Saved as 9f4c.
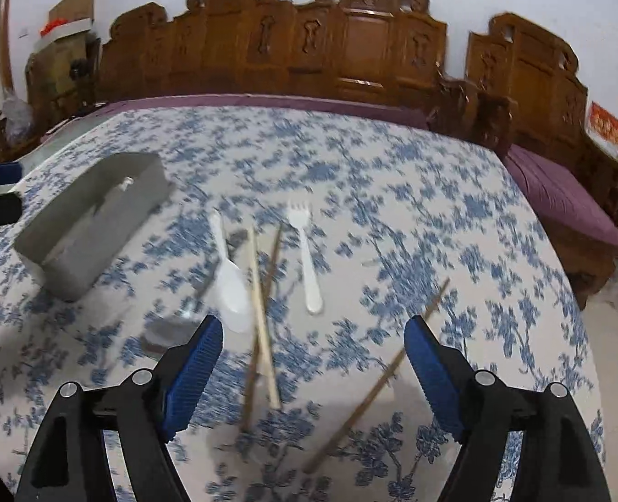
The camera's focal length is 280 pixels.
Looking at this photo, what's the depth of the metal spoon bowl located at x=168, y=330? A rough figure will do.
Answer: approximately 20 centimeters
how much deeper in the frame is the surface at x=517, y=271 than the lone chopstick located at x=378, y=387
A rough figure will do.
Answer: approximately 8 centimeters
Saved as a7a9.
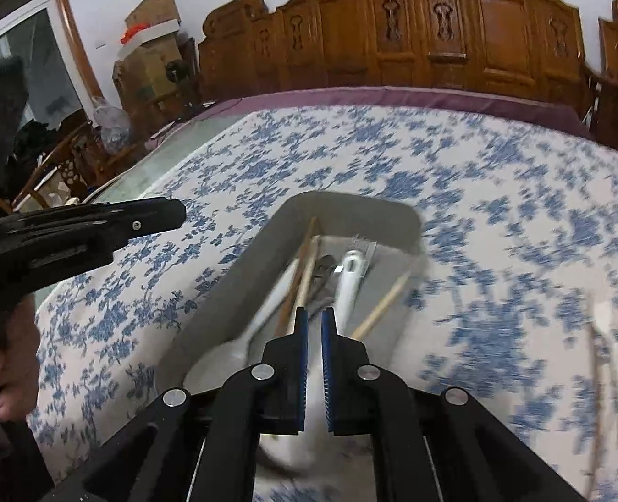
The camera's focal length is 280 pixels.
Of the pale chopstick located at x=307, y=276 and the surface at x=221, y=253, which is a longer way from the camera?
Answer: the surface at x=221, y=253
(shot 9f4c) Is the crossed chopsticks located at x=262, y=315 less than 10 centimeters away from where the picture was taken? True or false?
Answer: false
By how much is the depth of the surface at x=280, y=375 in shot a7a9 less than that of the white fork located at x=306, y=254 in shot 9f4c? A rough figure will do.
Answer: 18 centimeters
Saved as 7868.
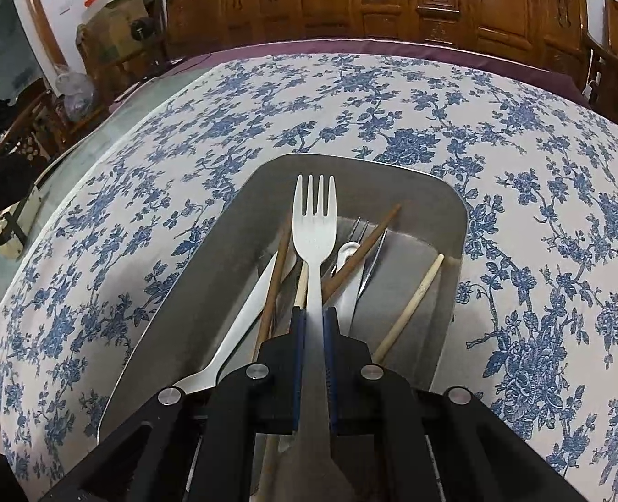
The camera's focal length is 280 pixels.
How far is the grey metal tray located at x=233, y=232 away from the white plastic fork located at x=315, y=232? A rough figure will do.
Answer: approximately 5 centimeters
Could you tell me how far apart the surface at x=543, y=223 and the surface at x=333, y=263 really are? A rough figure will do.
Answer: approximately 17 centimeters
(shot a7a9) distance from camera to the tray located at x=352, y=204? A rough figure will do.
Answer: approximately 24 centimeters
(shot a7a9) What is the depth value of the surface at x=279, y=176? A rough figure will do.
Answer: approximately 40 centimeters
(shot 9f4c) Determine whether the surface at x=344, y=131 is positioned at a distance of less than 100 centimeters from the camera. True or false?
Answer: true
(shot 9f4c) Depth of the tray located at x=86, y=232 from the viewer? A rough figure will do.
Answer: approximately 21 centimeters
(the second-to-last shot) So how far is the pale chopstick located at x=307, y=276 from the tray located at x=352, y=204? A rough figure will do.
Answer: approximately 7 centimeters
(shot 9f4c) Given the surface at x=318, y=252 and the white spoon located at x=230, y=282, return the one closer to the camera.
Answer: the white spoon located at x=230, y=282
